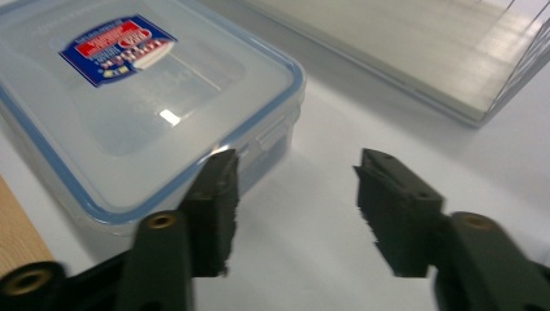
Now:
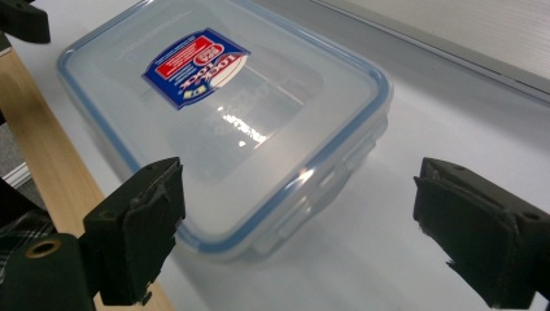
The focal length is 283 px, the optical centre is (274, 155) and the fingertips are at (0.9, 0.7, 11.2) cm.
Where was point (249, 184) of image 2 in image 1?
[162, 159]
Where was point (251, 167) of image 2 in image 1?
[166, 143]
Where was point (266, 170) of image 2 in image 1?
[181, 146]
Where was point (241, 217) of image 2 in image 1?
[152, 189]
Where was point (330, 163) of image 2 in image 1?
[243, 141]
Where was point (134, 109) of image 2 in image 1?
[46, 85]
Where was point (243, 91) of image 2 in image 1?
[165, 74]
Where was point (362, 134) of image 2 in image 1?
[275, 117]
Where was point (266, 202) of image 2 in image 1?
[177, 176]
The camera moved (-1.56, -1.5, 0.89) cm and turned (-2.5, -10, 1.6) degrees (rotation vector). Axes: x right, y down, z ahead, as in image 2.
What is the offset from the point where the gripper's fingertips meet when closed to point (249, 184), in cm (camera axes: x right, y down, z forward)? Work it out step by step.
Same point in image 1: (162, 159)
Lens distortion: small
Without the rotation = (162, 159) rotated by (2.5, 10, -1.6) degrees = (216, 149)
Disparity in y = 149 - 184 = -35 px
Pixels from centre = 149 - 155 = -6 px
Depth = (focal length * move down - pixels from centre * move ahead) / disparity = (283 * (-1.5) - (-6) * 0.89) / (-35) = (-424.5 - (-5.34)) / (-35) = -419.16 / (-35) = 12.0 cm
Right of the camera = (x - centre x) * depth / focal length = (249 - 274) * 12.0 / 283 = -1.1 cm
Down from the camera = (y - centre y) * depth / focal length = (184 - 155) * 12.0 / 283 = 1.2 cm
From the fingertips = (right, down, depth) - fingertips = (-1.1, 1.2, 12.0) - (0.9, 0.7, 11.2) = (-2.0, 0.5, 0.8) cm
Is that point where the fingertips would close? maybe
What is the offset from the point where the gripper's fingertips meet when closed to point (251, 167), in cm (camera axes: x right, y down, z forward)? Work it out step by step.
Same point in image 1: (166, 143)
Lens distortion: small
Without the rotation = (166, 143) rotated by (2.5, 10, -1.6) degrees = (219, 134)
Disparity in y = 134 - 167 = -33 px
Pixels from centre = 134 - 155 = -21 px
Depth = (focal length * move down - pixels from centre * move ahead) / disparity = (283 * (-1.5) - (-21) * 0.89) / (-33) = (-424.5 - (-18.69)) / (-33) = -405.81 / (-33) = 12.3 cm
Right of the camera = (x - centre x) * depth / focal length = (251 - 274) * 12.3 / 283 = -1.0 cm
Down from the camera = (y - centre y) * depth / focal length = (167 - 155) * 12.3 / 283 = 0.5 cm
From the fingertips = (right, down, depth) - fingertips = (-1.0, 0.5, 12.3) - (0.9, 0.7, 11.2) = (-1.9, -0.2, 1.1) cm
Is that point where the fingertips would close? maybe
